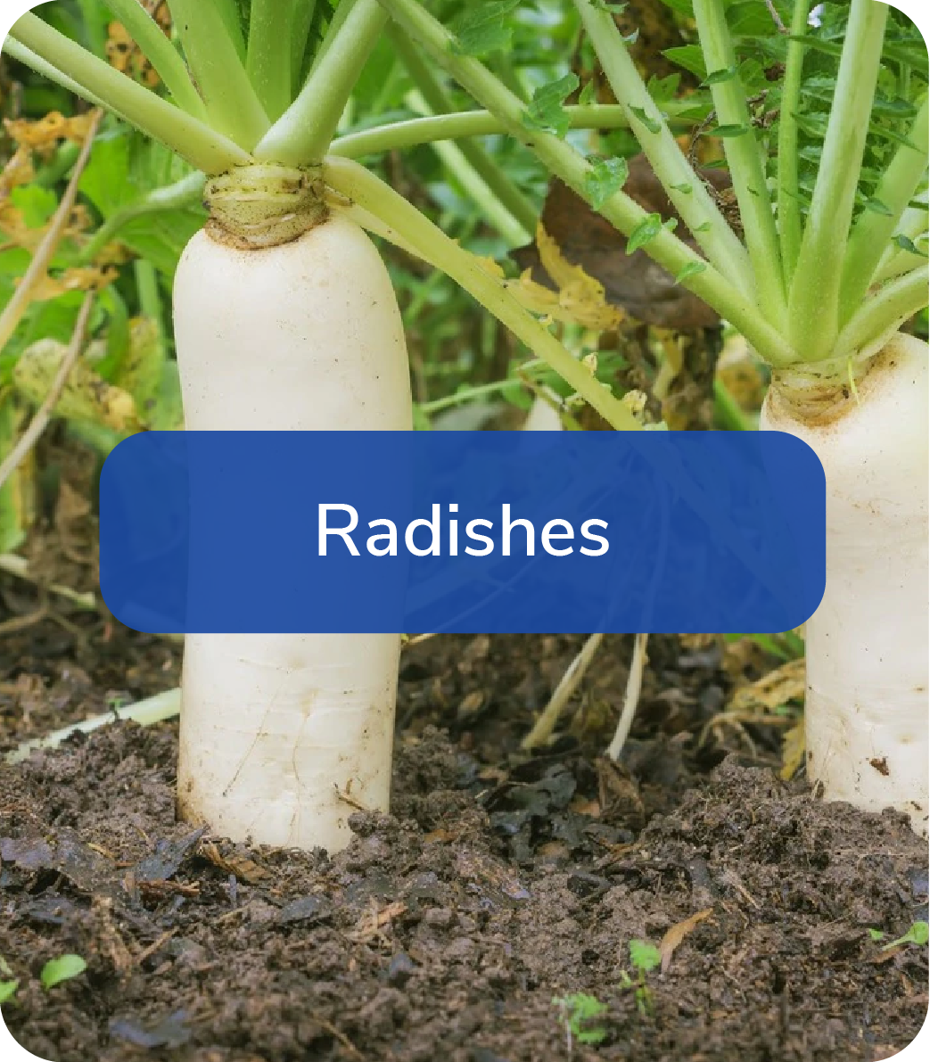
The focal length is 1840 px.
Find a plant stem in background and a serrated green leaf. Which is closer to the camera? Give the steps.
Plant stem in background: at (471, 127), depth ≈ 59.5 cm
Serrated green leaf: at (551, 106), depth ≈ 52.4 cm
Comparison: 52.4 < 59.5
Closer to the camera: serrated green leaf
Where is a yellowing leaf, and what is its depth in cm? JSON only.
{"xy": [76, 389], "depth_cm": 79.2}
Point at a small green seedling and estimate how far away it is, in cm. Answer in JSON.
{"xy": [641, 967], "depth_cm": 52.9}
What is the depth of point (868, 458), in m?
0.595
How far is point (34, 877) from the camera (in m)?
0.555
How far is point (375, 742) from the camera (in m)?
0.597
